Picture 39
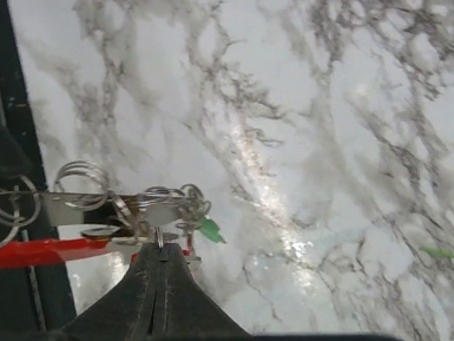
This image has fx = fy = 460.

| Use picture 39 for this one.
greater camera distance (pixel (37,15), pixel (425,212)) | pixel (37,15) |
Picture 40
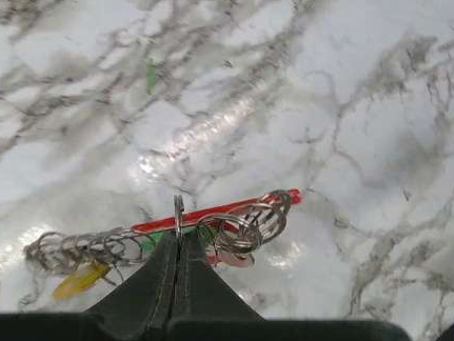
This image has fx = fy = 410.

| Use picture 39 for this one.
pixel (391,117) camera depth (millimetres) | 419 |
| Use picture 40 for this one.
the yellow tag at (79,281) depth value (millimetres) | 256 |
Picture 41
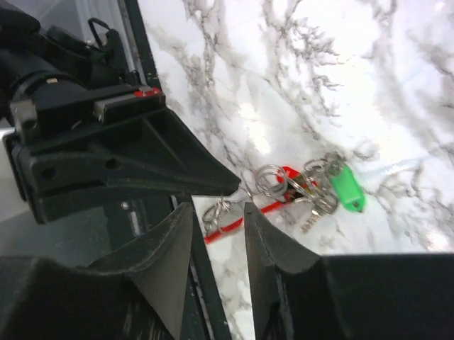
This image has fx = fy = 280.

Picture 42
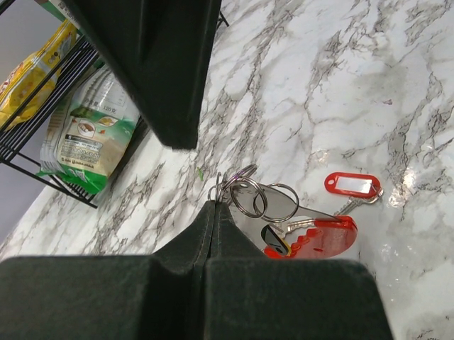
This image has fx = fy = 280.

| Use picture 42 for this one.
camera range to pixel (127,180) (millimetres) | 450 |
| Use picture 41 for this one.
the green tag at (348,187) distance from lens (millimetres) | 270 |
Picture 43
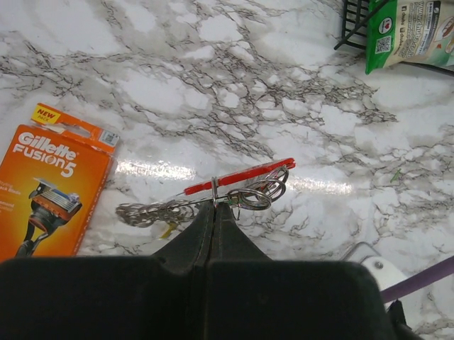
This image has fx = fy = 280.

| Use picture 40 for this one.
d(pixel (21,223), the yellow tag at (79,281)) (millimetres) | 53 |
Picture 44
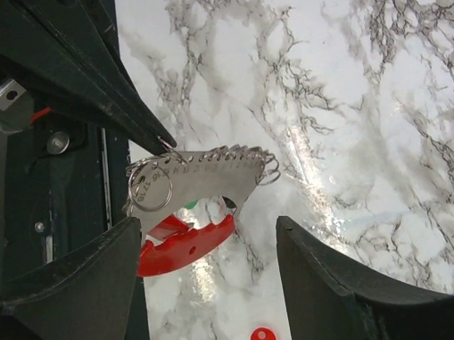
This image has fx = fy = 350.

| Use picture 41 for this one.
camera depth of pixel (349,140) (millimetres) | 282 |
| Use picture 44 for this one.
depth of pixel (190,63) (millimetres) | 424 |
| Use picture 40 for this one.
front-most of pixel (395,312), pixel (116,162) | pixel (116,162) |
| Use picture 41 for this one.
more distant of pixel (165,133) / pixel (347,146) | pixel (347,146) |
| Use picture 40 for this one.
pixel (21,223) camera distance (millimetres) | 254 |
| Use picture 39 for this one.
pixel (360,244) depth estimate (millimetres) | 381 |
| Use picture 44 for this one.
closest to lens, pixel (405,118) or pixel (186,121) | pixel (405,118) |
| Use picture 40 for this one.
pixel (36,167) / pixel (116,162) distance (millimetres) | 52 |
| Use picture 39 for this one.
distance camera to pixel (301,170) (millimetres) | 409 |
